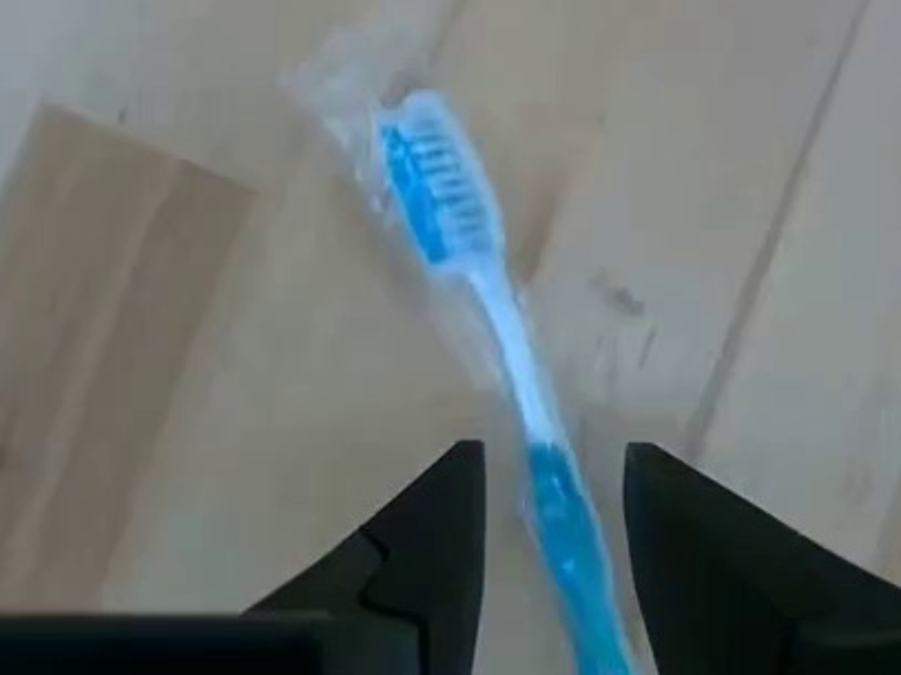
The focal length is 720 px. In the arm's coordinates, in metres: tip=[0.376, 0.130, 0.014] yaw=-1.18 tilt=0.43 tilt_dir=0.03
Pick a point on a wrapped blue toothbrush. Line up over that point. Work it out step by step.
Wrapped blue toothbrush: at (485, 326)
Spot straight below the gripper: (524, 453)
Offset right in the image: about -0.008 m
Offset up in the image: about 0.023 m
Image right, in the arm's axes = (cos(yaw), sin(yaw)) = (cos(-1.18), sin(-1.18)) = (0.381, -0.925)
Image up, in the arm's axes = (-sin(yaw), cos(yaw)) = (0.925, 0.381)
Move = offset right * image right + offset up * image up = -0.008 * (0.381, -0.925) + 0.023 * (0.925, 0.381) = (0.018, 0.016) m
New position = tip + move = (0.376, 0.130) + (0.018, 0.016) = (0.394, 0.146) m
Distance to move = sqrt(0.018^2 + 0.016^2) = 0.024 m
Lined up to begin with (within 0.02 m)? 0.024 >= 0.02, so no
